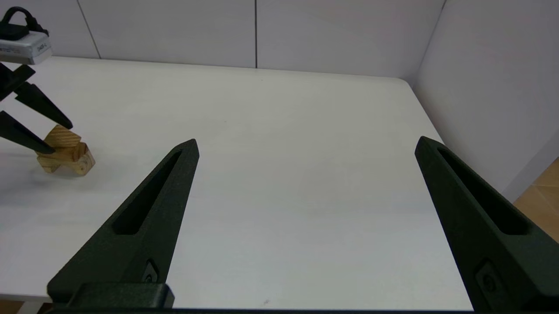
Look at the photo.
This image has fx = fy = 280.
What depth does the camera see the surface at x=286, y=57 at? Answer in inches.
27.6 inches.

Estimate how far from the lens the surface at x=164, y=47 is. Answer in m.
0.697 metres.

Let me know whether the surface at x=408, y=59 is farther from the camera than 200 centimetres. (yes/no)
No.

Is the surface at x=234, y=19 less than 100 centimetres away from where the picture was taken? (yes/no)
Yes.

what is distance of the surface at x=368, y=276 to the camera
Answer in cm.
31.6 centimetres.

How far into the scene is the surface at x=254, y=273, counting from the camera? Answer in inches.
12.4 inches.

